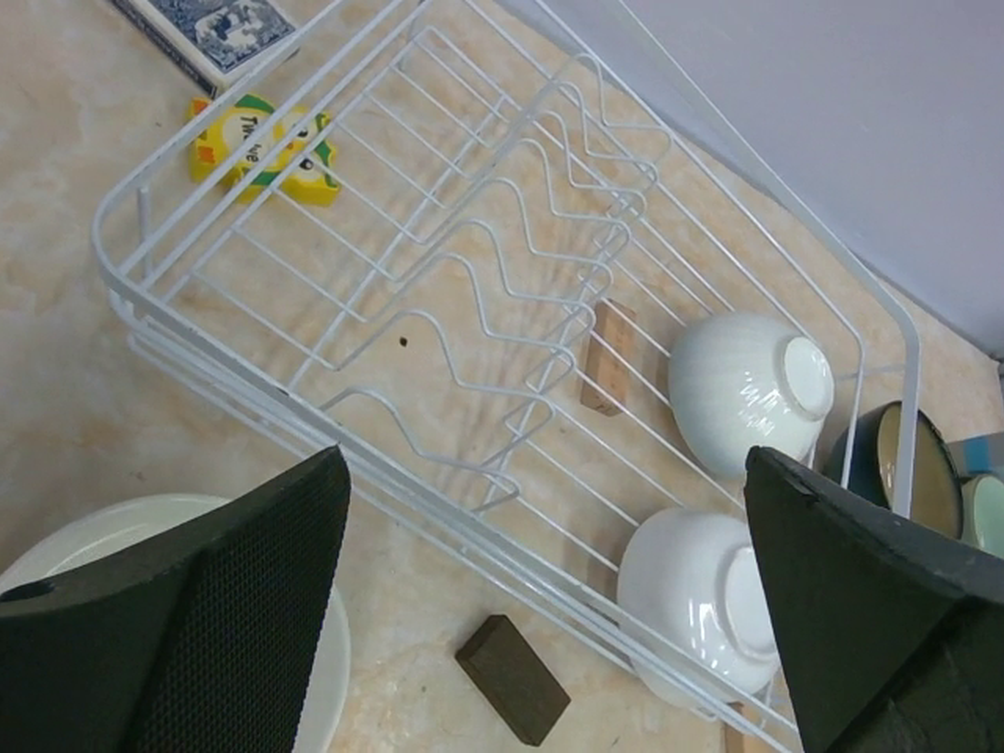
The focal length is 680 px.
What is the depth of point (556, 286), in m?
0.448
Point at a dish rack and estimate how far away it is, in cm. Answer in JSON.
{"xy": [372, 320], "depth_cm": 36.3}
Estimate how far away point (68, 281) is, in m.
0.285
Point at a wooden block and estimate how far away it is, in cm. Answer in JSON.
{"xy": [496, 658], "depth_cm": 33.3}
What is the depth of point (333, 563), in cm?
13.7
